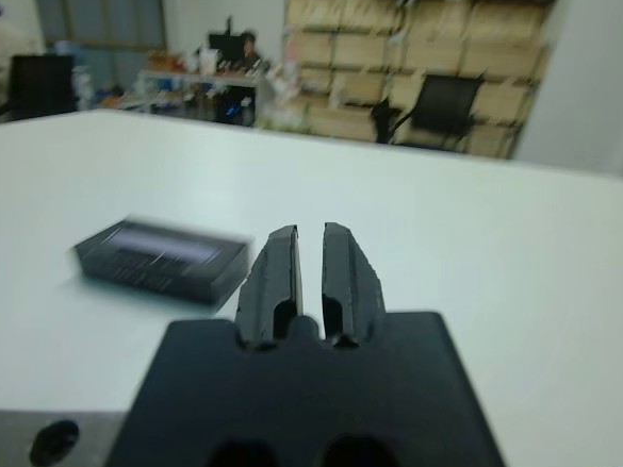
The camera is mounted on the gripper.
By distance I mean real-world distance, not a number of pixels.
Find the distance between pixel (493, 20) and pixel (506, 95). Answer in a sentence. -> The 3D distance between pixel (493, 20) and pixel (506, 95) comes to 53 cm.
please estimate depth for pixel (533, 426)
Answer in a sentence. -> The estimated depth of pixel (533, 426) from the camera is 16 cm.
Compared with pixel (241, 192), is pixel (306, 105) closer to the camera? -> No
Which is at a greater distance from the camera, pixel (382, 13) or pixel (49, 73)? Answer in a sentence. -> In this photo, of pixel (382, 13) and pixel (49, 73), the more distant one is pixel (382, 13).
